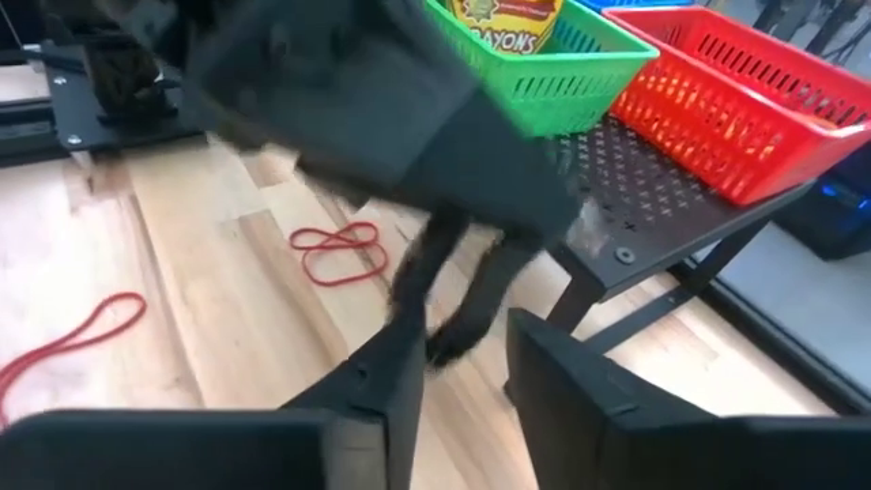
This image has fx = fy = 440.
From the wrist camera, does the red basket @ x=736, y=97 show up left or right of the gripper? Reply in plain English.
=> I'd say right.
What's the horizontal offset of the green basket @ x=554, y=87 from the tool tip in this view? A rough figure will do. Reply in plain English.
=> Approximately 2 inches right.
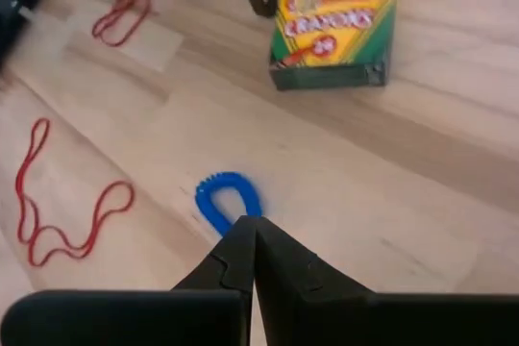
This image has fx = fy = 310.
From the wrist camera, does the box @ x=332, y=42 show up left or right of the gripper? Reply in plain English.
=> I'd say right.
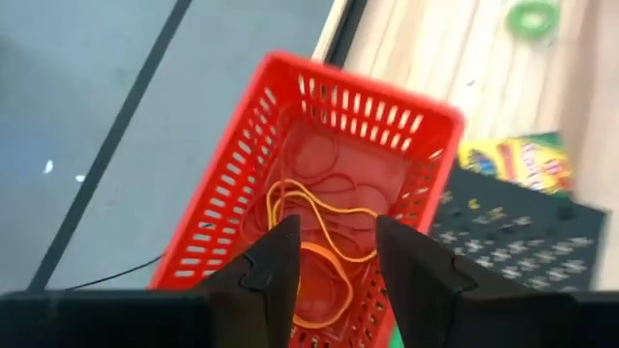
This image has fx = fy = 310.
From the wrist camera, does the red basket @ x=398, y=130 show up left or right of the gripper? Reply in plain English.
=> I'd say right.
